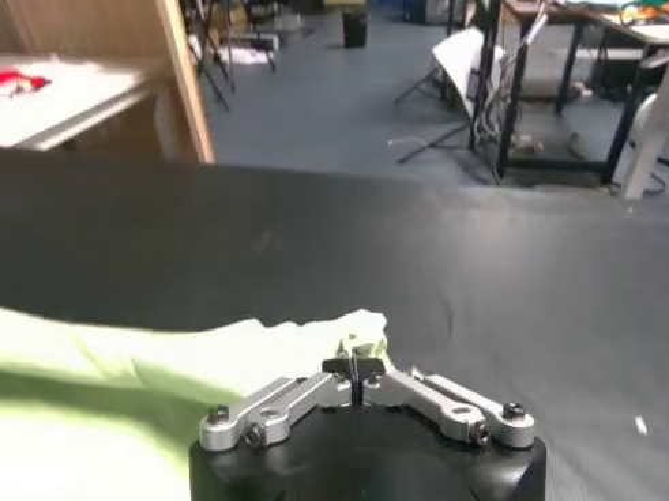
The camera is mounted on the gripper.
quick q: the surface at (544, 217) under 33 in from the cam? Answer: Yes
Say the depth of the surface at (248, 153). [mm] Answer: 2652 mm
